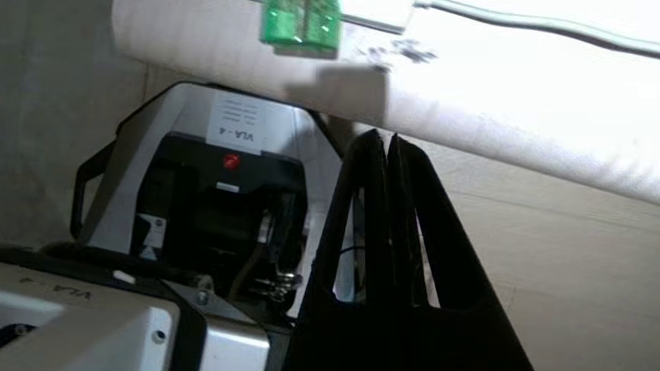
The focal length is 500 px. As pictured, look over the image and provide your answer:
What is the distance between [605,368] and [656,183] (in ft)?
3.516

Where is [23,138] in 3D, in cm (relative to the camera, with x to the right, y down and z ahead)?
(-74.9, -11.6, 122.4)

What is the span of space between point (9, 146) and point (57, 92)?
188 mm

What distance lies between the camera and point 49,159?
4.024 feet

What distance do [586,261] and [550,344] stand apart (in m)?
0.228

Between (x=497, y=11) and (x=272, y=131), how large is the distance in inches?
26.73

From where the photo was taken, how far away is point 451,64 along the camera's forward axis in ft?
1.200

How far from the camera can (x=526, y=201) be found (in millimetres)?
1207

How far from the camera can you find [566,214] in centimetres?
119.7

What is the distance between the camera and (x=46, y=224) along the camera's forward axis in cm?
126.3

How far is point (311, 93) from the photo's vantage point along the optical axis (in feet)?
1.252

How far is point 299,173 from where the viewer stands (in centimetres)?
98.4

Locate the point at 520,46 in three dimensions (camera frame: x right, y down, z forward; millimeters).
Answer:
(140, -102, 358)

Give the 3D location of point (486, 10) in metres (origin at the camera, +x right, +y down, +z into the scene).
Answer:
(0.114, -0.128, 0.355)

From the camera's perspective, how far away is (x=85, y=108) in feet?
3.919

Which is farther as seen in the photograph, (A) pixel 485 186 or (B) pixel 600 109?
(A) pixel 485 186

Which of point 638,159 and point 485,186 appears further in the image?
point 485,186

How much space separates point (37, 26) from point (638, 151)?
127.7 centimetres

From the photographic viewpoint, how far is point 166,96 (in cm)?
99.3

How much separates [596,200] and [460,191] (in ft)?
1.064

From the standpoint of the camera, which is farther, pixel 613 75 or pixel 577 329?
pixel 577 329
